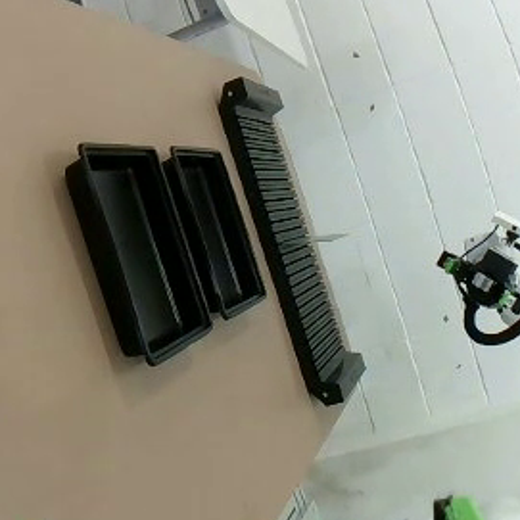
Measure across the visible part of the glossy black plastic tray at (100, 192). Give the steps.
True span ≈ 18.9 cm
Opposite edges: (104, 146), (172, 356)
Span in the image = sqrt((172 - 104)^2 + (356 - 146)^2) = 221 px
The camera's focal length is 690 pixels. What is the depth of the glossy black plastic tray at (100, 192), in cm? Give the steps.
Distance from the camera = focal length * true span / span in the image = 690 * 18.9 / 221 = 59.0 cm
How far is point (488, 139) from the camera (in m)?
1.985
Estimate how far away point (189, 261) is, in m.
0.673
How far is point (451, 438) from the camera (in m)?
2.113
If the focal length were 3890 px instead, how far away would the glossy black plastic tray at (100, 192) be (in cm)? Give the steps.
Distance from the camera = focal length * true span / span in the image = 3890 * 18.9 / 221 = 332.7 cm
